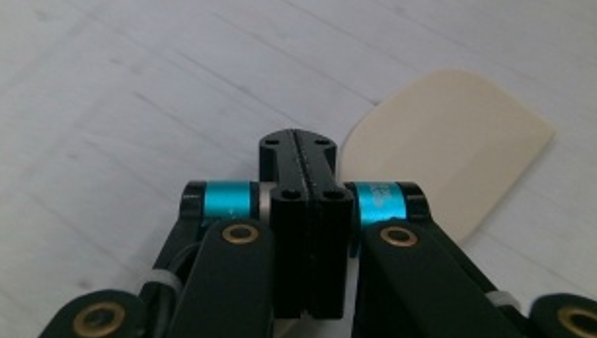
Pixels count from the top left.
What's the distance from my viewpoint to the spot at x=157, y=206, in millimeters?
105 mm
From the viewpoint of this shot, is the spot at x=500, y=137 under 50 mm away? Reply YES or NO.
NO
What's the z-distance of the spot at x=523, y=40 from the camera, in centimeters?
15.1 cm
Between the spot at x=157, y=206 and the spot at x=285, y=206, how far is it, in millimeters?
46 mm
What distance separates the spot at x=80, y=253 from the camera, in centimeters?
9.7 cm
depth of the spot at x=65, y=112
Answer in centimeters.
11.2 cm
